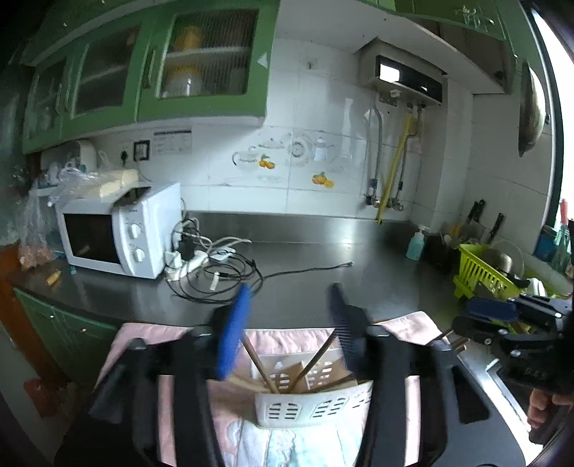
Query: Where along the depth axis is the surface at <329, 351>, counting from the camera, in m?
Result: 0.262 metres
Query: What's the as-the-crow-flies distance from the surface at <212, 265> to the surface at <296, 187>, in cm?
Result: 46.1 centimetres
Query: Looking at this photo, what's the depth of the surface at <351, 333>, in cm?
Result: 8.5 centimetres
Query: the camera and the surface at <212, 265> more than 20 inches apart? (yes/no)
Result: Yes
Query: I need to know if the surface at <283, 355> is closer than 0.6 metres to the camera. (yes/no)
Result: Yes
